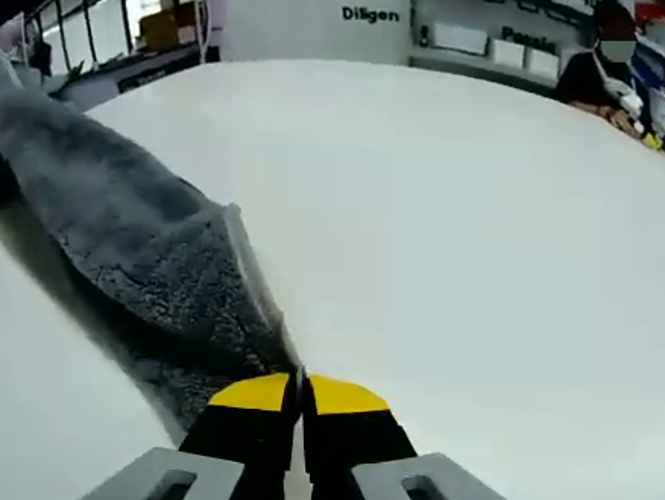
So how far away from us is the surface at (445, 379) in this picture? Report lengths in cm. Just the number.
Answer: 15.9
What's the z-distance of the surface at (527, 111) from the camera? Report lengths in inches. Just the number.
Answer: 22.7
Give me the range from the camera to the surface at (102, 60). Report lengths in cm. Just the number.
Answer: 328.3
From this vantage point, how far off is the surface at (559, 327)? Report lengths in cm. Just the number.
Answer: 17.9
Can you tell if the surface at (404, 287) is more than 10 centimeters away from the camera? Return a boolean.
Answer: true
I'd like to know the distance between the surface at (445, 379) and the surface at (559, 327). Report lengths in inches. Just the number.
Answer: 3.9
